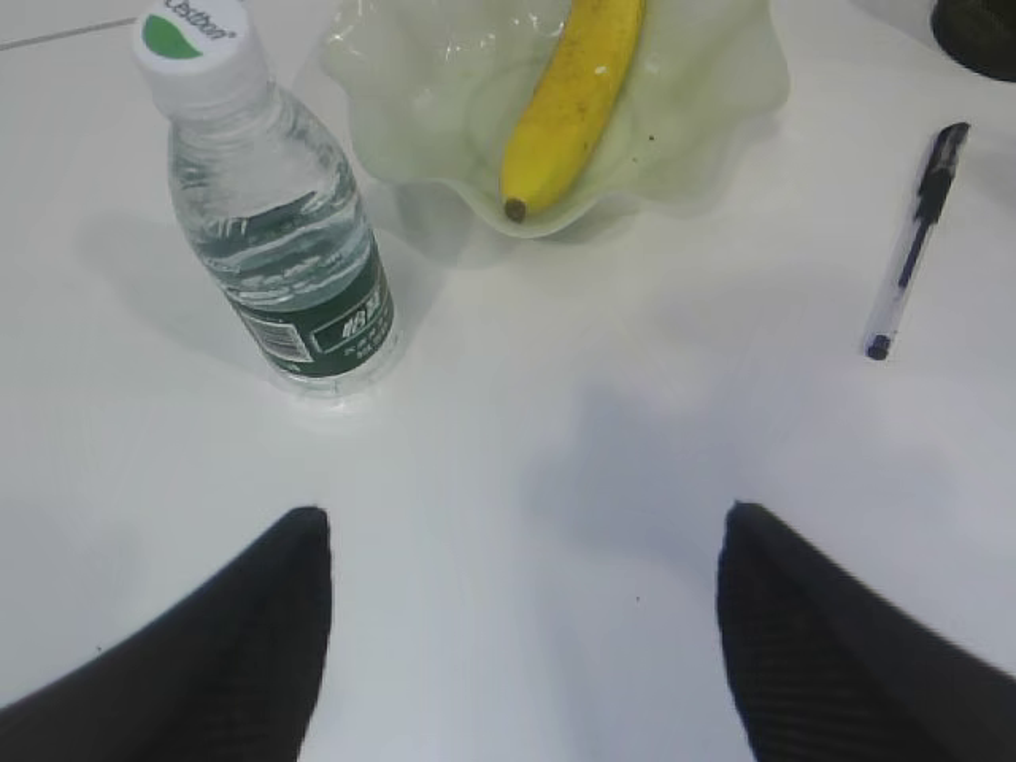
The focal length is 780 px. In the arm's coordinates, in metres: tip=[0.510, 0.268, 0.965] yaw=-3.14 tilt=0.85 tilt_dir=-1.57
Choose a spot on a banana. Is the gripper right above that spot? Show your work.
Banana: pixel (570, 94)
Spot straight below the gripper: (515, 680)
Gap right in the image ≈ 0.024 m
Gap up in the image ≈ 0.261 m
Image right, in the arm's axes = (cos(yaw), sin(yaw)) = (cos(-3.14), sin(-3.14)) = (-1.000, -0.002)
Image up, in the arm's axes = (-sin(yaw), cos(yaw)) = (0.002, -1.000)
Move = gap right × image right + gap up × image up = 0.024 × (-1.000, -0.002) + 0.261 × (0.002, -1.000) = (-0.023, -0.261) m
Target = tip + move = (0.510, 0.268) + (-0.023, -0.261) = (0.487, 0.007) m
Length of the move = √((-0.023)² + (-0.261)²) = 0.262 m
Lined up (within 0.02 m)? 0.262 ≥ 0.02, so no
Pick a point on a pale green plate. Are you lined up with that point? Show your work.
Pale green plate: pixel (675, 115)
Spot straight below the gripper: (515, 680)
Gap right in the image ≈ 0.081 m
Gap up in the image ≈ 0.278 m
Image right, in the arm's axes = (cos(yaw), sin(yaw)) = (cos(-3.14), sin(-3.14)) = (-1.000, -0.002)
Image up, in the arm's axes = (-sin(yaw), cos(yaw)) = (0.002, -1.000)
Move = gap right × image right + gap up × image up = 0.081 × (-1.000, -0.002) + 0.278 × (0.002, -1.000) = (-0.080, -0.278) m
Target = tip + move = (0.510, 0.268) + (-0.080, -0.278) = (0.430, -0.010) m
Length of the move = √((-0.080)² + (-0.278)²) = 0.289 m
Lined up (within 0.02 m)? 0.289 ≥ 0.02, so no
